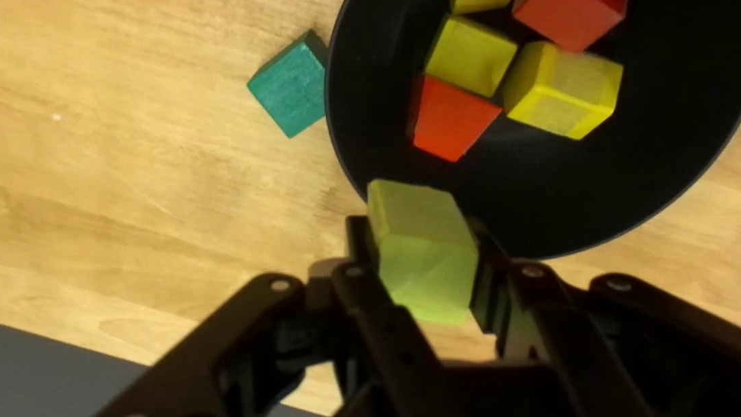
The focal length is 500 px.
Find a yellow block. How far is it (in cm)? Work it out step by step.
Position in the image: (424, 254)
Edges: (377, 252), (479, 252)
Apparent span = 479 − 377 = 102 px
True span ≈ 2.9 cm
Depth = focal length × true span / apparent span = 500 × 2.9 / 102 = 14.2 cm
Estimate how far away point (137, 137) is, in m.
0.314
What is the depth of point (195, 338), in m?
0.099
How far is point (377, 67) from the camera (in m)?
0.251
